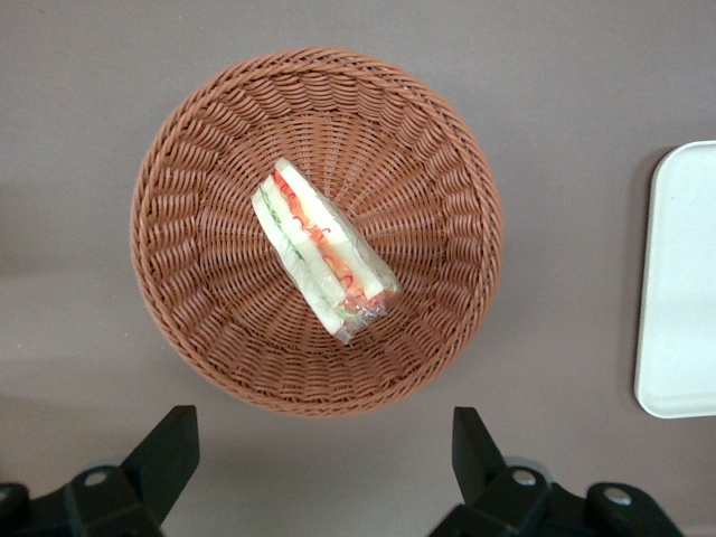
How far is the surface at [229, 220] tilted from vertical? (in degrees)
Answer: 79
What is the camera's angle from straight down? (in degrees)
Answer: 12
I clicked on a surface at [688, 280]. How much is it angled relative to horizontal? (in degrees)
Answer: 0
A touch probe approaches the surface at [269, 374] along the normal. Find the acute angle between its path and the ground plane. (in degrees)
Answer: 32
